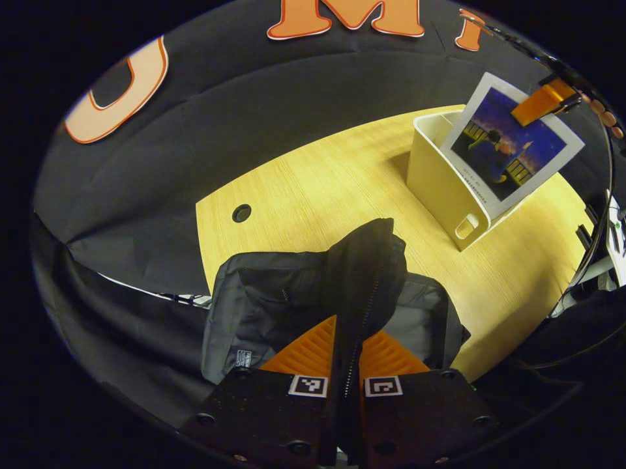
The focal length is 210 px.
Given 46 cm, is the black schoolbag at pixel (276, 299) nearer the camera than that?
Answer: Yes
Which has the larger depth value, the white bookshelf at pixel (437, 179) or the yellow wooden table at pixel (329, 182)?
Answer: The yellow wooden table
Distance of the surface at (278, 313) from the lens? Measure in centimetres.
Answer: 30.8 cm
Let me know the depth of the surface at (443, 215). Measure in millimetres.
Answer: 355 mm
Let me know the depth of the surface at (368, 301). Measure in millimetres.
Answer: 120 mm
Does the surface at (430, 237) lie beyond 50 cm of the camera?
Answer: No
